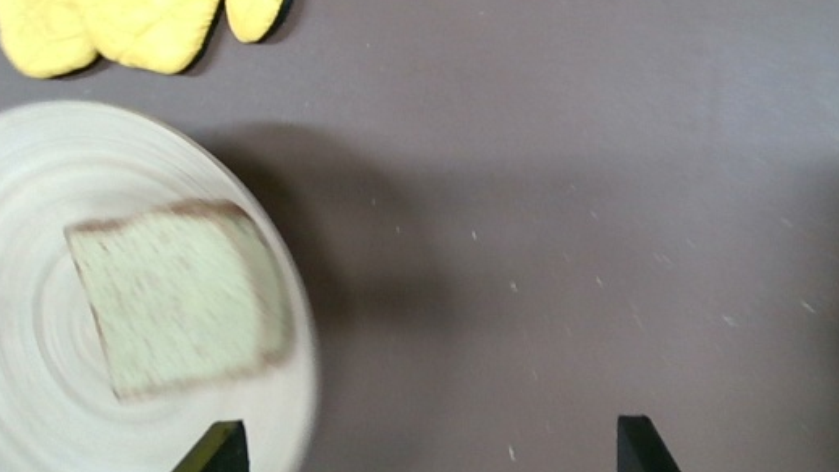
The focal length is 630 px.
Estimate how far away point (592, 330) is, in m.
0.42
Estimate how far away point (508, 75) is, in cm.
41.5
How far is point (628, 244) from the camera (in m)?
0.41
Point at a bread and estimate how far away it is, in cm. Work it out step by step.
Pixel: (180, 296)
Edges: (93, 315), (278, 274)
Size in the image = √((278 − 93)² + (315 − 274)²) = 189 px
Actual size ≈ 10.5 cm
Distance from the camera = focal length × actual size ÷ size in the image = 630 × 10.5 ÷ 189 = 35.0 cm
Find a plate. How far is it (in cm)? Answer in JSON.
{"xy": [16, 450], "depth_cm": 43.5}
